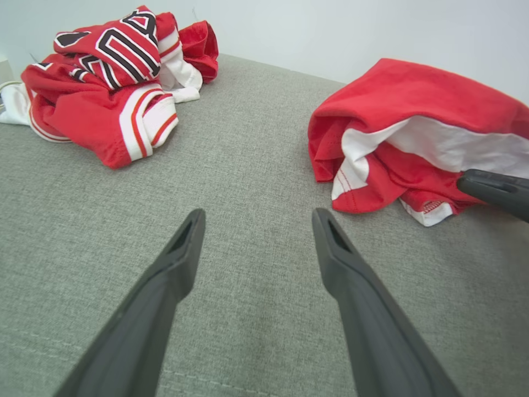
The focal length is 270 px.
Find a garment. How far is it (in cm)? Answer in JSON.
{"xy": [425, 104], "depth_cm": 16.2}
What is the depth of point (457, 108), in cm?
16.1
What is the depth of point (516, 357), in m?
0.148
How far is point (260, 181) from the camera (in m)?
0.203
